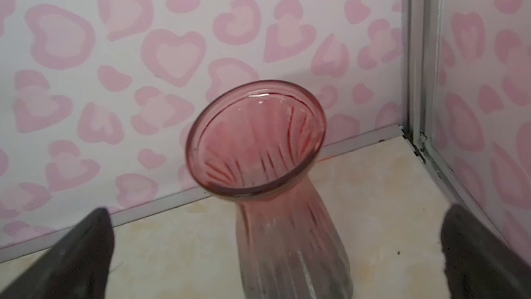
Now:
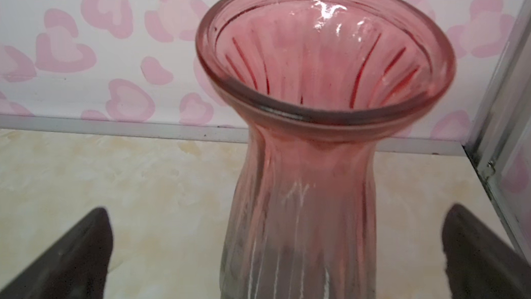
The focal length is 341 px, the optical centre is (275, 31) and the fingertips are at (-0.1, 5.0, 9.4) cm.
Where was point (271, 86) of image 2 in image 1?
[237, 175]
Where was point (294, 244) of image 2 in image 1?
[279, 255]
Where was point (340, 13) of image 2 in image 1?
[262, 106]
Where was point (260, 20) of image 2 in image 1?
[217, 132]
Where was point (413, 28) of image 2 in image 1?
[302, 97]
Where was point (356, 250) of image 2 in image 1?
[317, 241]
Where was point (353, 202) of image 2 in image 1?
[303, 214]
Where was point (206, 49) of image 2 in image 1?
[193, 167]
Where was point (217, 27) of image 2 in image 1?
[194, 147]
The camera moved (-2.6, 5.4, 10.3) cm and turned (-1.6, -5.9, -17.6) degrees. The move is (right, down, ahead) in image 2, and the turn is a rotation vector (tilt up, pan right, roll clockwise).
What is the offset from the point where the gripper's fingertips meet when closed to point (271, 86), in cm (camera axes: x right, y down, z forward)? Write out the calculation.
Same point in image 1: (237, 175)
Lens distortion: small, but non-square pixels can throw off triangulation
Depth by eye ≈ 16.9 cm
Right of the camera = (x − centre x) × depth / focal length = (271 − 275) × 16.9 / 341 = -0.2 cm
Down from the camera = (y − centre y) × depth / focal length = (86 − 31) × 16.9 / 341 = 2.7 cm
From the fingertips = (right, down, depth) − fingertips = (-0.2, 2.7, 16.9) − (-0.1, 5.0, 9.4) = (-0.1, -2.3, 7.5) cm
Would the fingertips close on that exact spot? no
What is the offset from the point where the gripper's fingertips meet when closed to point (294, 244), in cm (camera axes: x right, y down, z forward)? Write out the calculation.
Same point in image 1: (279, 255)
Lens distortion: small, but non-square pixels can throw off triangulation
Depth by eye ≈ 15.8 cm
Right of the camera ≈ 0.9 cm
Down from the camera ≈ 9.2 cm
From the fingertips = (right, down, depth) − fingertips = (0.9, 9.2, 15.8) − (-0.1, 5.0, 9.4) = (1.0, 4.2, 6.4) cm
Would the fingertips close on that exact spot? no
